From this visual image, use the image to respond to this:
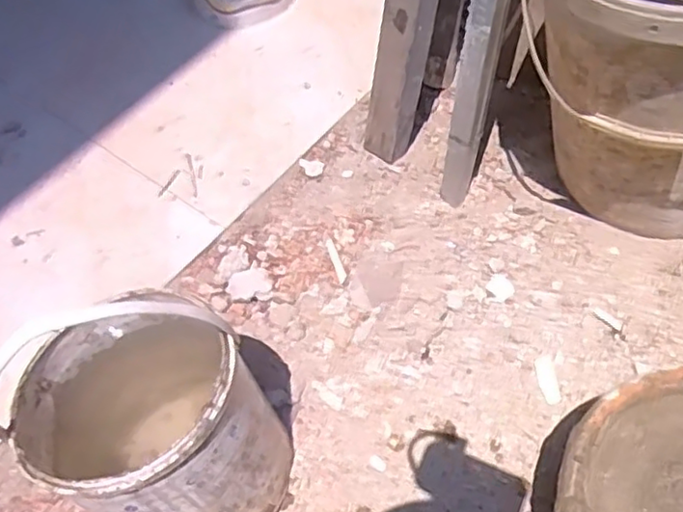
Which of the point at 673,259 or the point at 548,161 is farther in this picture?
the point at 548,161

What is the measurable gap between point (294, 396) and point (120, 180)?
1.281 ft

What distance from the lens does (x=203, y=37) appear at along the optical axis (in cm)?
155.0

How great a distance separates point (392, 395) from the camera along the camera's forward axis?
680 mm

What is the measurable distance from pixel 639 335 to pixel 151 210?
0.607 meters

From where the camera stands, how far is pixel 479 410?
0.653 metres

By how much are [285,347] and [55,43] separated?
0.965m

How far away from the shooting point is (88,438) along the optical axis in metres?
0.615

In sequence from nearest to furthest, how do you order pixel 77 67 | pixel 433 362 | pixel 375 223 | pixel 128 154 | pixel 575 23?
pixel 575 23, pixel 433 362, pixel 375 223, pixel 128 154, pixel 77 67

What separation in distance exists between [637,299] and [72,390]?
58.3 cm

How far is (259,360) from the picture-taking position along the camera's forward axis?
736 millimetres

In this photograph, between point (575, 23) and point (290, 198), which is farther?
point (290, 198)

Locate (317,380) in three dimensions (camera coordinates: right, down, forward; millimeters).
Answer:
(-25, 136, 713)

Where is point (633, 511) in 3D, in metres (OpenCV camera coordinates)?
(0.208, 0.182, 0.452)

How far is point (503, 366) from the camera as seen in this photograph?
26.60 inches

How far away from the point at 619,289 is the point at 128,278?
1.889 feet

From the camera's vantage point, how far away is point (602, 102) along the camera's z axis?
0.600 metres

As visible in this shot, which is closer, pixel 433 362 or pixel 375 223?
pixel 433 362

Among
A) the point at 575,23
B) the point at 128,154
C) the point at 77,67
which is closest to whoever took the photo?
the point at 575,23

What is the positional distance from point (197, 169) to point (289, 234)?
0.174 metres

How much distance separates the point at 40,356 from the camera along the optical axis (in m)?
0.565

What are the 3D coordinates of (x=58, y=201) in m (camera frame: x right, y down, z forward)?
(-0.367, -0.071, 0.870)

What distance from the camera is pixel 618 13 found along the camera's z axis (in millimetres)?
509
